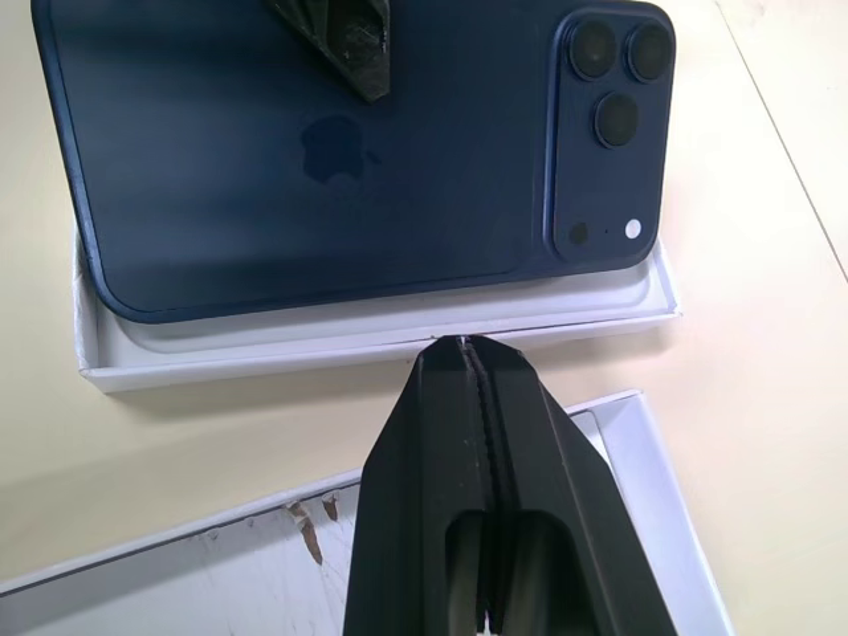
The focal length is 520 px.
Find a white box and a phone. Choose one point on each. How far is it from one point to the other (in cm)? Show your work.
White box: pixel (122, 354), depth ≈ 12.6 cm
Phone: pixel (358, 212), depth ≈ 13.2 cm
Offset in the image plane ≈ 6.7 cm
Depth offset = 13.2 - 12.6 = 0.6 cm
Straight-line distance = √(offset in the image plane² + depth offset²) = √(6.7² + 0.6²) = 6.7 cm
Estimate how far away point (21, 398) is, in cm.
12.1
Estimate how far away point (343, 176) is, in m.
0.128
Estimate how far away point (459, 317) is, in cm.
15.6
